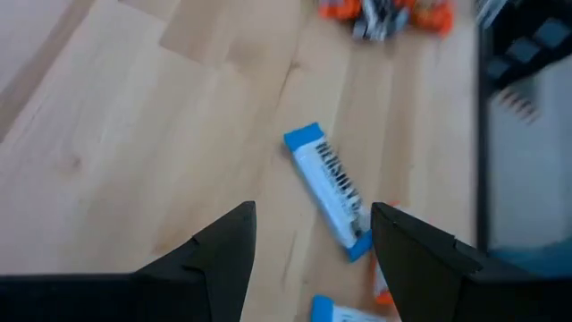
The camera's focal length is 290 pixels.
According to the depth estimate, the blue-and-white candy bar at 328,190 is 19 cm from the camera.
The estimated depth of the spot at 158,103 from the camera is 18 cm.
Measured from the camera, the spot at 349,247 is 19 cm away.
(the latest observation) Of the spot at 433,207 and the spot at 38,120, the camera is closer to the spot at 38,120.
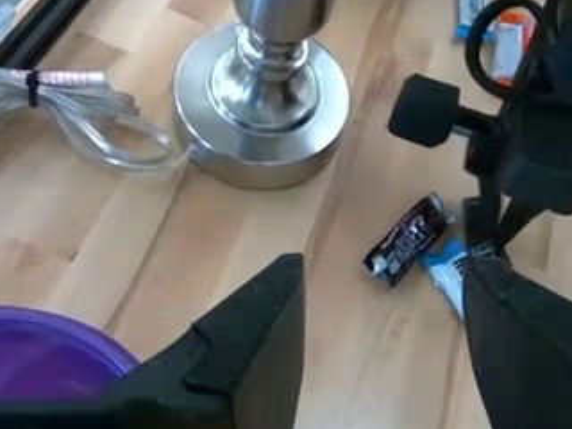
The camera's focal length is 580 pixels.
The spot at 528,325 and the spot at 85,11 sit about 46 cm from each other.
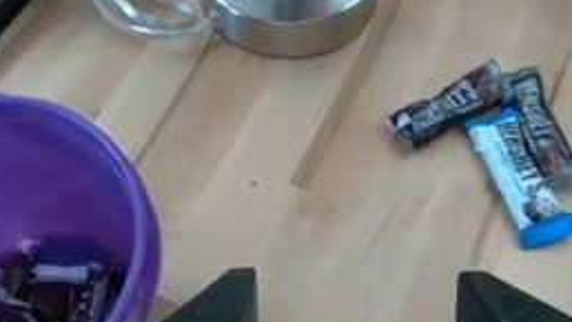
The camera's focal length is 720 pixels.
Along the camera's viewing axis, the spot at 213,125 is 46 cm out.
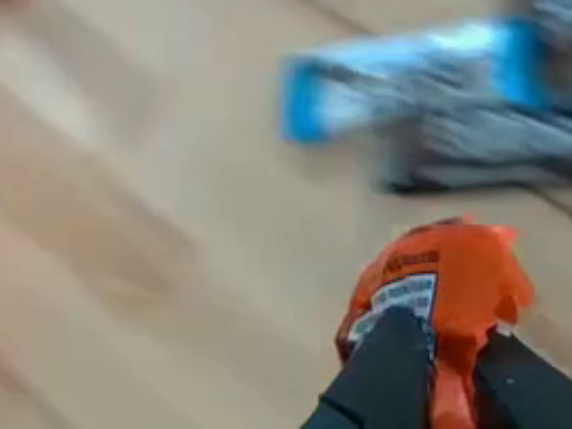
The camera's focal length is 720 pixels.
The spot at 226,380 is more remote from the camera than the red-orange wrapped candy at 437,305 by 18 cm.
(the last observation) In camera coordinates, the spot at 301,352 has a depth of 27 cm.
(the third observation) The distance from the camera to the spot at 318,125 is 46 cm.
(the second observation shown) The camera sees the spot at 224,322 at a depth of 8 cm.
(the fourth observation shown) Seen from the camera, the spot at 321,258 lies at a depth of 27 cm.
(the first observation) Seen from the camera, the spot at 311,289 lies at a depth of 18 cm.
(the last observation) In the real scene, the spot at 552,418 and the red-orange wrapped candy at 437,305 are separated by 3 cm, point to point.
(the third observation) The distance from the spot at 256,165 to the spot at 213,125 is 4 cm.
